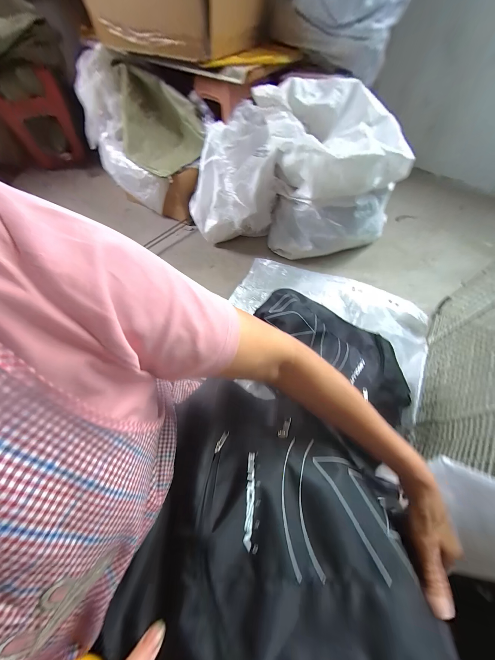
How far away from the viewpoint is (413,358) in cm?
80.7

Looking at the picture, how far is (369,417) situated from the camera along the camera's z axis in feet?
0.96

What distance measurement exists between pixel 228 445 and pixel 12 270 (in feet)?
0.95

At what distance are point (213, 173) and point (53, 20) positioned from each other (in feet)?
3.96

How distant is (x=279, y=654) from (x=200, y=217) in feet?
3.89

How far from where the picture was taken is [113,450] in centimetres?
17.0

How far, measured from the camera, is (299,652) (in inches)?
7.93

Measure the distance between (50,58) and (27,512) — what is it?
187.1 cm

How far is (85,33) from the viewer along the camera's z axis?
1061 mm

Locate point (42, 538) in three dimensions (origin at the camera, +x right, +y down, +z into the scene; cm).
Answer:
(-12.2, 12.4, 13.6)

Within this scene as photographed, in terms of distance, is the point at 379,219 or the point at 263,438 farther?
the point at 379,219

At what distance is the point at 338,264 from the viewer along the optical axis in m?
1.08

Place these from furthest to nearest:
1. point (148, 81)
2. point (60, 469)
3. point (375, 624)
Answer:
point (148, 81) → point (375, 624) → point (60, 469)

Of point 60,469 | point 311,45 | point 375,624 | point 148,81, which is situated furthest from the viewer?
point 148,81

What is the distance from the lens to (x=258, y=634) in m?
0.21

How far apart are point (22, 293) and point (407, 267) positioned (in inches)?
48.48

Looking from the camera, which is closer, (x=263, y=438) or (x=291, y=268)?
(x=263, y=438)

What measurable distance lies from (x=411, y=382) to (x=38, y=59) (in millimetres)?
2148

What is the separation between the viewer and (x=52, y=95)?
1154 millimetres

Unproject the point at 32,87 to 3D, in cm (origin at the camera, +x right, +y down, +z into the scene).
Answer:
(-105.5, -119.0, 112.1)

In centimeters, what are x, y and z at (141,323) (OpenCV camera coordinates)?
(-7.3, -0.5, 15.7)

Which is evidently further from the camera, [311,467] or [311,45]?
[311,45]

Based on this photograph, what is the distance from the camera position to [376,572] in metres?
0.23
